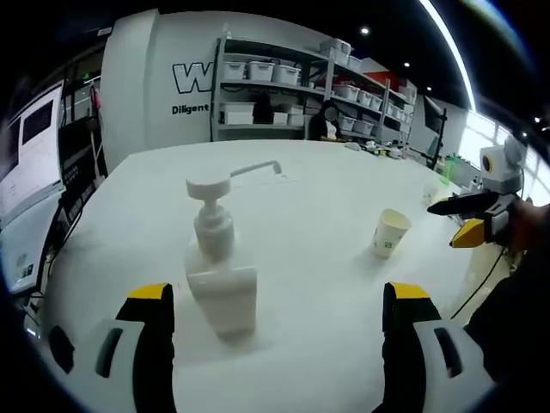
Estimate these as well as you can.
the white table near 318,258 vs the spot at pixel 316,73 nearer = The white table near 318,258
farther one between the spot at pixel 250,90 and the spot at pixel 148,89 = The spot at pixel 250,90
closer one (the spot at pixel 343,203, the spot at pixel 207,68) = The spot at pixel 343,203
